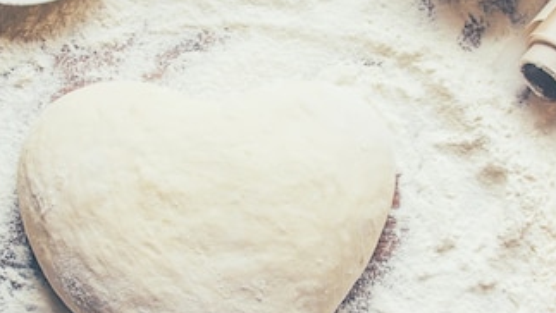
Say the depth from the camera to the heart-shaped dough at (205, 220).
79.1 cm
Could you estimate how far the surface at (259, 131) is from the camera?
81.0 cm
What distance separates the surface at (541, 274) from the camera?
83.2 cm
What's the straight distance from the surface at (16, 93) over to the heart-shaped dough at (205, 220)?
14.8 cm
